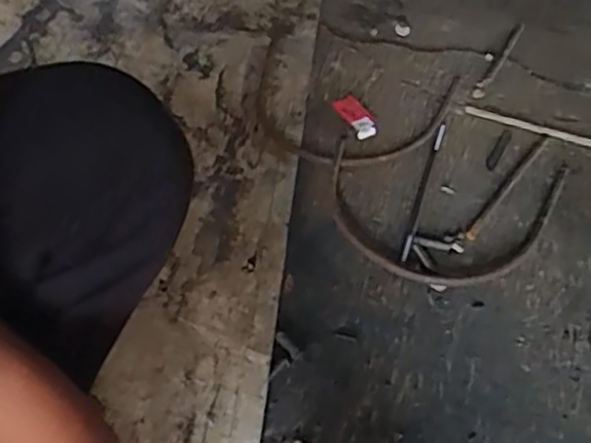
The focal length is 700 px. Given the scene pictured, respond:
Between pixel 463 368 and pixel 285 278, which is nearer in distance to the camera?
pixel 463 368

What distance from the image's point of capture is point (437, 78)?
1.07 metres

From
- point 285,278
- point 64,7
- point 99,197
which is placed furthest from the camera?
point 64,7

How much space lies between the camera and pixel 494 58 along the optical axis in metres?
1.10

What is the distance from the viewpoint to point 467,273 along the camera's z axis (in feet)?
2.63

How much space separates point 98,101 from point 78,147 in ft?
0.09

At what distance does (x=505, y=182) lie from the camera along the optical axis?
906 millimetres

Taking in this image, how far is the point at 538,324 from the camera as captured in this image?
30.02 inches

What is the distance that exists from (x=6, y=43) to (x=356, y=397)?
31.92 inches

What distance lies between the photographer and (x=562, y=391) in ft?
2.32

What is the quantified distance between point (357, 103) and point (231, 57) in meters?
0.24

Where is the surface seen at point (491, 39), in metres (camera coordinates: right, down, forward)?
(0.326, -0.303, 1.141)

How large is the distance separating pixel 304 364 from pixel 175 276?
0.18m

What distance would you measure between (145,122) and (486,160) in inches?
25.96

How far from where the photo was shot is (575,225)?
872 millimetres

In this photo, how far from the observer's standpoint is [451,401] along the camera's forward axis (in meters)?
0.70

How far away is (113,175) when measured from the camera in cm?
37.8

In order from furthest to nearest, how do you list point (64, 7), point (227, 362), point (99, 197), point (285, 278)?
point (64, 7) > point (285, 278) > point (227, 362) > point (99, 197)

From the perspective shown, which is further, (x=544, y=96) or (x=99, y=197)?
(x=544, y=96)

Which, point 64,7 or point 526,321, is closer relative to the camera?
point 526,321

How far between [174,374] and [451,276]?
32.3 centimetres

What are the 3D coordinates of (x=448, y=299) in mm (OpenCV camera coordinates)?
(173, 88, 783)

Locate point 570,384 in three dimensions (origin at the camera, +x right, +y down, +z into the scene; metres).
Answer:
(0.284, 0.168, 0.712)
